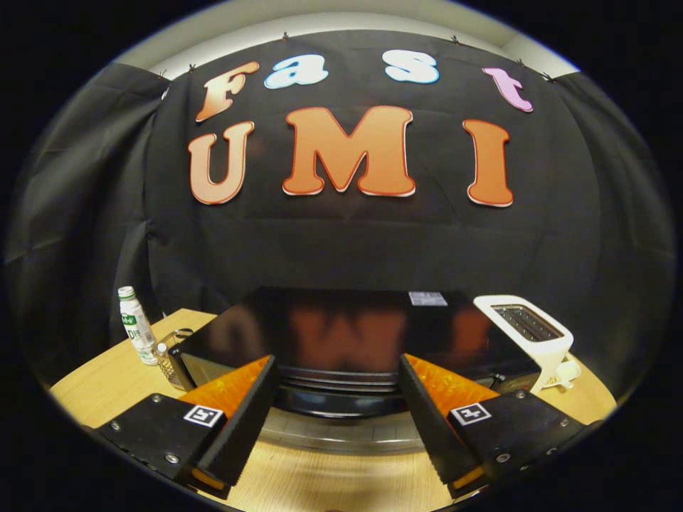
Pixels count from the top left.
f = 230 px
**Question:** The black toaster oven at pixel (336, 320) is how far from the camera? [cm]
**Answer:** 22.1 centimetres.

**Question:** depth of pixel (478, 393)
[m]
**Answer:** 0.080 metres.

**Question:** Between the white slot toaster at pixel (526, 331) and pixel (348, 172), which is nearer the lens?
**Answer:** The white slot toaster at pixel (526, 331).

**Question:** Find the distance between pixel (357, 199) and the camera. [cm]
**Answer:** 56.4 centimetres.

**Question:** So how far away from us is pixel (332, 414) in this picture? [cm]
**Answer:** 11.3 centimetres.

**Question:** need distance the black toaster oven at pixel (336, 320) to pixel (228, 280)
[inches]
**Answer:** 22.4 inches.

